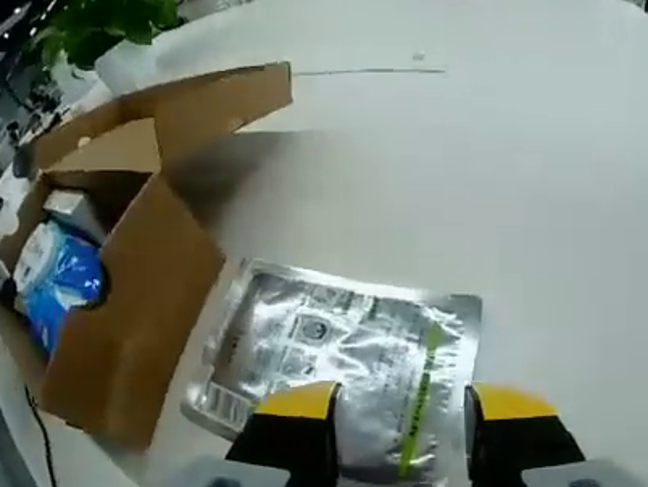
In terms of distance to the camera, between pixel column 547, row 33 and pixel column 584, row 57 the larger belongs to pixel column 547, row 33.
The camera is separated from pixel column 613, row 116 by 22.6 centimetres.
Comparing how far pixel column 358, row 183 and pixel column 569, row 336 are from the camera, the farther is pixel column 358, row 183.
